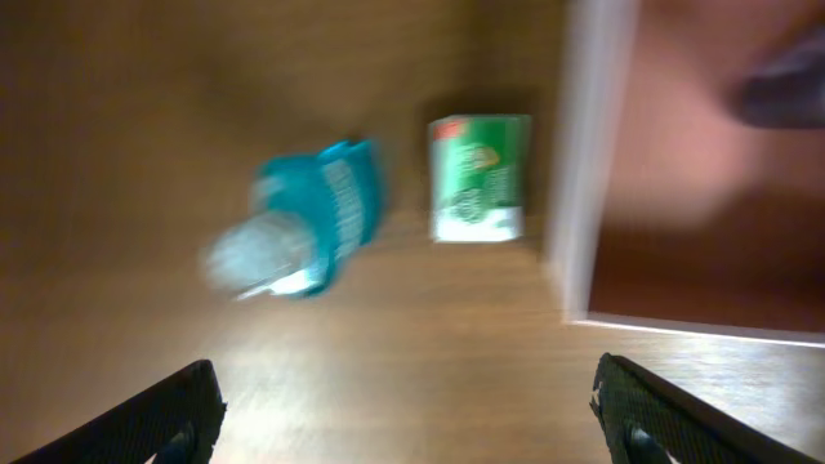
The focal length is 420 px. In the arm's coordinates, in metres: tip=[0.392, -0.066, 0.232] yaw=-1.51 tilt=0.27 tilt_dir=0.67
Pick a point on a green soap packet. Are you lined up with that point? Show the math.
Green soap packet: at (477, 142)
Going straight down, the gripper lands at: (459, 210)
Gap right in the picture ≈ 0.011 m
Gap up in the picture ≈ 0.048 m
Picture right, in the arm's axes = (cos(yaw), sin(yaw)) = (cos(-1.51), sin(-1.51)) = (0.061, -0.998)
Picture up, in the arm's axes = (-sin(yaw), cos(yaw)) = (0.998, 0.061)
Move = gap right · picture right + gap up · picture up = 0.011 · (0.061, -0.998) + 0.048 · (0.998, 0.061) = (0.049, -0.008) m
Goal = tip + move = (0.392, -0.066) + (0.049, -0.008) = (0.441, -0.074) m
Length of the move = √(0.049² + (-0.008)²) = 0.050 m
Lined up (within 0.02 m)? 0.050 ≥ 0.02, so no
